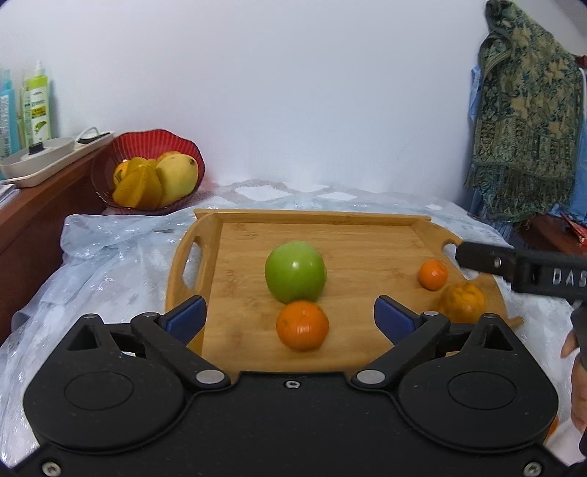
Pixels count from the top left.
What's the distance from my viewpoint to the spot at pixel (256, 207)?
46.9 centimeters.
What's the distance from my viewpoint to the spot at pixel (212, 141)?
58.1 centimeters.
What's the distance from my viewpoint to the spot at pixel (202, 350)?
20.4 centimeters.
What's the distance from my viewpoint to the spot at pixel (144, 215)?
35.6 centimeters.
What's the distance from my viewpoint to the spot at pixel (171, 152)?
46.6 centimeters.
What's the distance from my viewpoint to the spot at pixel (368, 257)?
34.3 centimeters.
